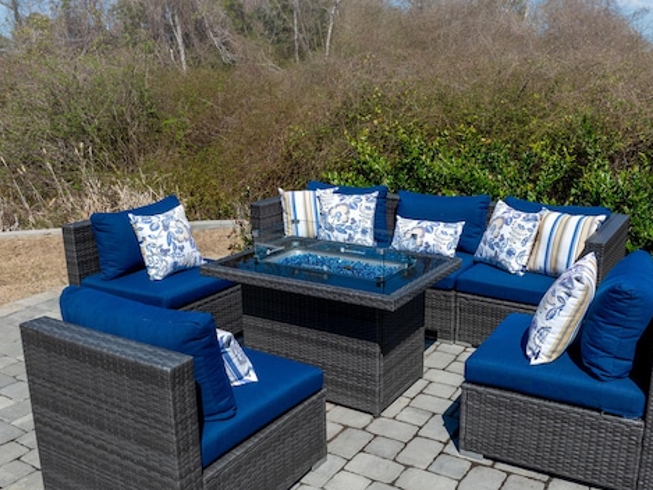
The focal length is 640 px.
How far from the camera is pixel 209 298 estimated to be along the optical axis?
14.8 feet

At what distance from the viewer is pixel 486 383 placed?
2995 millimetres

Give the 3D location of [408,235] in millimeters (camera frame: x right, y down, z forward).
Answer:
(627, -68, 4832)

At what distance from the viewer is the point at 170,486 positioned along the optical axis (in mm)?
2293

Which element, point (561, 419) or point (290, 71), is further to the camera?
point (290, 71)

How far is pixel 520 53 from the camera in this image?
375 inches

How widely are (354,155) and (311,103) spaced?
156 cm

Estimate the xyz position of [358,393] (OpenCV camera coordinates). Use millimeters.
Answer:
(181, 832, 3571)

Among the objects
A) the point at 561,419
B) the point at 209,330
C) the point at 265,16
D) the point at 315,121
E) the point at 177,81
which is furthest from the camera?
the point at 265,16

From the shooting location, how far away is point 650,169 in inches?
251

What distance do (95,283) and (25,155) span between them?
572 cm

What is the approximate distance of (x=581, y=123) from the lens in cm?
629

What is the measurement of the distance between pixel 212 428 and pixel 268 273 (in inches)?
56.6

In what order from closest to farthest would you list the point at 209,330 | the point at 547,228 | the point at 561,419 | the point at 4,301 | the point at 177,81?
the point at 209,330 → the point at 561,419 → the point at 547,228 → the point at 4,301 → the point at 177,81

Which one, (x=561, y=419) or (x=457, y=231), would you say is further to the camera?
(x=457, y=231)

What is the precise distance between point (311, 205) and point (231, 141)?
13.3 feet

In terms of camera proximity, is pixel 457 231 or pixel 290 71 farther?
pixel 290 71

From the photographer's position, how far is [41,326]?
2.50m

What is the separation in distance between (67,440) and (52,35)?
42.6ft

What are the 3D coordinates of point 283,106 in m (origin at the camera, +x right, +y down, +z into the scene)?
(-0.59, -1.93, 9.03)

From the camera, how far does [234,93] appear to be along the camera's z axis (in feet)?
33.0

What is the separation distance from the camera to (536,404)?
2.86 m

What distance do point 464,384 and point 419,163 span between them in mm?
3446
